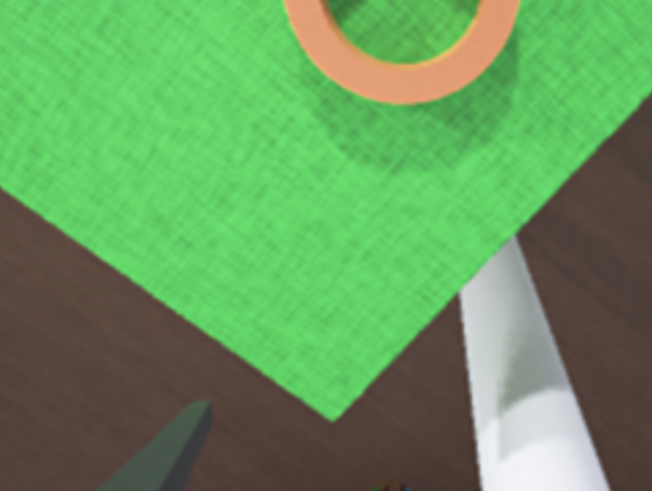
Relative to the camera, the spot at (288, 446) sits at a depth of 60.0 inches.
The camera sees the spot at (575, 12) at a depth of 11.7 inches.
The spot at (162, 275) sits 15.1 inches from the camera.
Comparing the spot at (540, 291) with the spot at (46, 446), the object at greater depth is the spot at (46, 446).
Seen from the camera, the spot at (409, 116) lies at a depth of 13.0 inches.
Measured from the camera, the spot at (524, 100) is 12.5 inches away.
